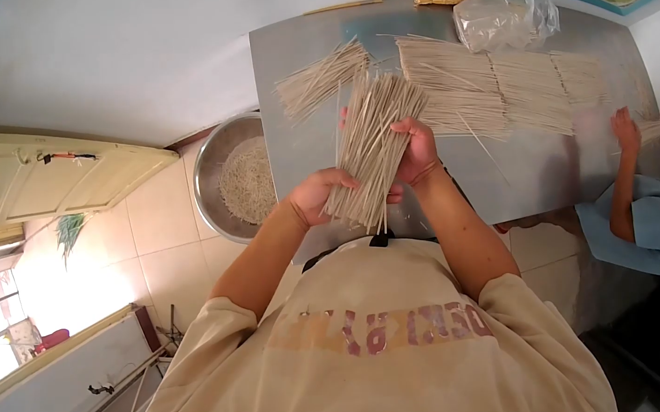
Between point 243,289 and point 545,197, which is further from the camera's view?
point 545,197

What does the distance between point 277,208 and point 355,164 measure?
143 millimetres

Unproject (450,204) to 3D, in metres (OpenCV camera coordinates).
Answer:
(0.187, -0.004, 0.422)

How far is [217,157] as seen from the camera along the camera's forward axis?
5.277ft

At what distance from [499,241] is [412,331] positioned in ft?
0.758

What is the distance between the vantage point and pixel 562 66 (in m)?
0.598

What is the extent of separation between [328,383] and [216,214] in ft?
4.882

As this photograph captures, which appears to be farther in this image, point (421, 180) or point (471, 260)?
point (421, 180)

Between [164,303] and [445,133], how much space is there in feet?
6.394

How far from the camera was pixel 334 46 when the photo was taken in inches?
27.54

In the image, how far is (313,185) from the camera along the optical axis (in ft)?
1.427

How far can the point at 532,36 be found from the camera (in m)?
0.575

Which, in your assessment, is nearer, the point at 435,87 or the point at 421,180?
the point at 421,180

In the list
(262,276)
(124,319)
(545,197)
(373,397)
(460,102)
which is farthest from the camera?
(124,319)

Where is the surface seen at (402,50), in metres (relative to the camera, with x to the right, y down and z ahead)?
(0.190, -0.424, 0.673)

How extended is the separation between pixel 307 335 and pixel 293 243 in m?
0.196

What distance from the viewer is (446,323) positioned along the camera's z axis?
261 mm

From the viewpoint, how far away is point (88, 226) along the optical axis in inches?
66.88

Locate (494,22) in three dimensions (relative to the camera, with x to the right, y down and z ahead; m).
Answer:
(0.377, -0.446, 0.492)

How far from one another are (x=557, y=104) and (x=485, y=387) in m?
0.831

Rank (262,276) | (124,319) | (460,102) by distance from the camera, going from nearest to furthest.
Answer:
(262,276) → (460,102) → (124,319)

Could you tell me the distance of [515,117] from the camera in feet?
2.066

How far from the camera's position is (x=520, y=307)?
28.0 cm
